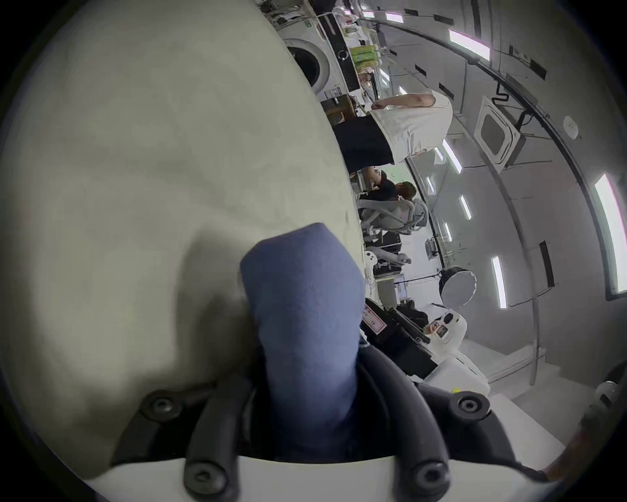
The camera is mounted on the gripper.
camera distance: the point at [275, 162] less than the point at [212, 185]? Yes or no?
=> no
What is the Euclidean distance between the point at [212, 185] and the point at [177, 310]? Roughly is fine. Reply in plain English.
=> Just about 2 inches.
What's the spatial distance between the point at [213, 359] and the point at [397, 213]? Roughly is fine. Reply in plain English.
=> Straight line: 62 inches.
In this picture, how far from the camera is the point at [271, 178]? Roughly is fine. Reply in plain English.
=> Its depth is about 5 inches.
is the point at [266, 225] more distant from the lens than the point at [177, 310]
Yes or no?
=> yes
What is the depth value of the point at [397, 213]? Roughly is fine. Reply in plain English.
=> I'd say 56 inches.
